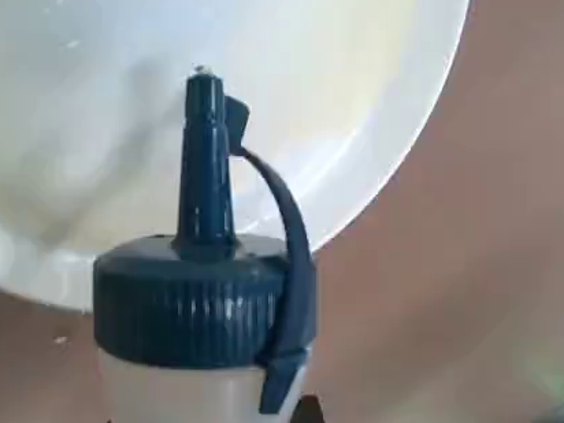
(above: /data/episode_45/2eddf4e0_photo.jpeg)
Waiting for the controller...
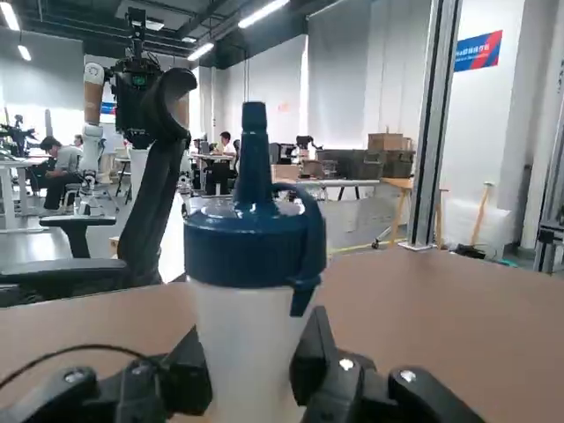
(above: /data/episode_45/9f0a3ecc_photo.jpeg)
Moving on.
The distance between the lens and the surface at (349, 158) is 257 cm.
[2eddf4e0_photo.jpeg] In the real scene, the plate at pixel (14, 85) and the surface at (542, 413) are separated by 55 cm, point to point.
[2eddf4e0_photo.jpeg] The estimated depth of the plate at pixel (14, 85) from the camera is 15 cm.
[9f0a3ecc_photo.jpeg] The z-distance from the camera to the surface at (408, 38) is 413 cm.
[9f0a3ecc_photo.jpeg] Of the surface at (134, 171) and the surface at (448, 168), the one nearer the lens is the surface at (134, 171).
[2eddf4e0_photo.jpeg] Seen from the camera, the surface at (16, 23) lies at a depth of 14 cm.
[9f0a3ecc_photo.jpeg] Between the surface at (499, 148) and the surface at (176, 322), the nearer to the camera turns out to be the surface at (176, 322).
